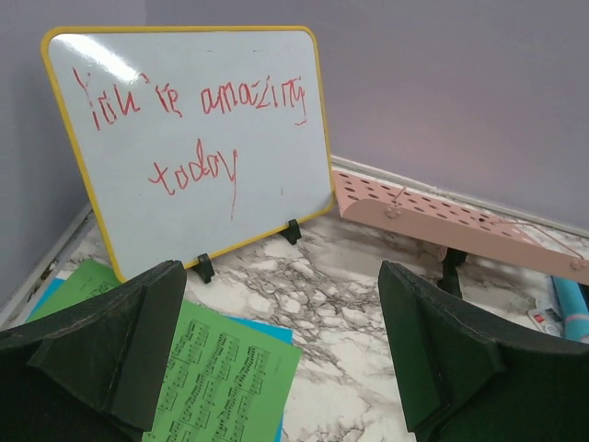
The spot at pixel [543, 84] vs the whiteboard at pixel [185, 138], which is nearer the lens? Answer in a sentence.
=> The whiteboard at pixel [185, 138] is closest.
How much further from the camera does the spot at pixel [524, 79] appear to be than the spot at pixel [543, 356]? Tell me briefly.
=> Roughly 0.559 m farther from the camera.
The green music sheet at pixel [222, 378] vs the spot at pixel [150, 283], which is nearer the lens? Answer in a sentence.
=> The spot at pixel [150, 283] is the nearer one.
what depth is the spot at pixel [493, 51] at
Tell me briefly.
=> Maybe 0.585 m.
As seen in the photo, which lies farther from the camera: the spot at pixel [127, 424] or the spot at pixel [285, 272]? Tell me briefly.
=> The spot at pixel [285, 272], by depth.
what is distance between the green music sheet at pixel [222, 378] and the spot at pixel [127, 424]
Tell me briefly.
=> About 0.324 m, straight-line.
